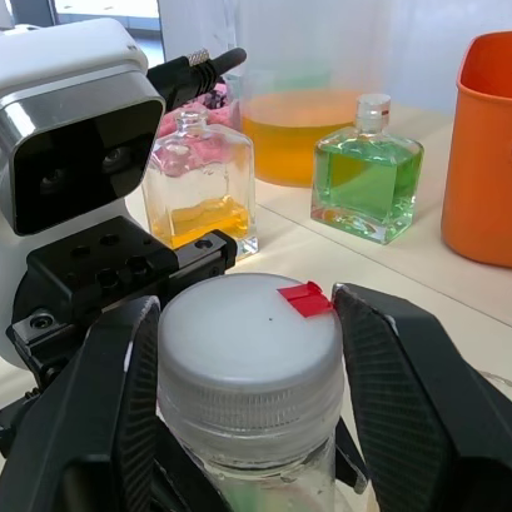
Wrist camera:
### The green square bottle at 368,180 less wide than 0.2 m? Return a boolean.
True

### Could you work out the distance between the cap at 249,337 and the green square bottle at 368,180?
0.386 m

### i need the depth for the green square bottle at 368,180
0.441 m

